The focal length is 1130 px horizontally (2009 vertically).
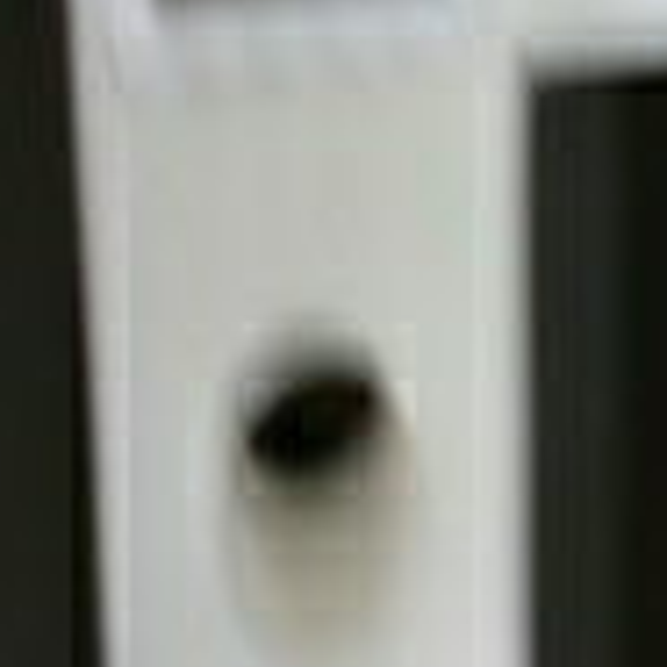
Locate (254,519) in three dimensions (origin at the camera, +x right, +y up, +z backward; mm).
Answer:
(-8, -11, -119)

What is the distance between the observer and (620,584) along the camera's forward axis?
13.1 centimetres

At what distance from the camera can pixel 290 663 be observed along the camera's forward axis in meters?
0.121

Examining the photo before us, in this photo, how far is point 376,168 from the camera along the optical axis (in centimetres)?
11.5

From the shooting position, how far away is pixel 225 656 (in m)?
0.121

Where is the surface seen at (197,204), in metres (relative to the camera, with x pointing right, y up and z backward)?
(-0.014, 0.007, -0.114)

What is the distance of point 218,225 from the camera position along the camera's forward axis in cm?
11.5

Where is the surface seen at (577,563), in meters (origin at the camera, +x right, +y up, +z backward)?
(0.028, -0.015, -0.130)

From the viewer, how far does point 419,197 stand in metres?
0.116

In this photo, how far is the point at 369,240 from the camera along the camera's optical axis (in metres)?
0.116

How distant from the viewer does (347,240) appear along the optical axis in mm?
116

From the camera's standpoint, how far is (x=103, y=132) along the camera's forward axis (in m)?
0.113
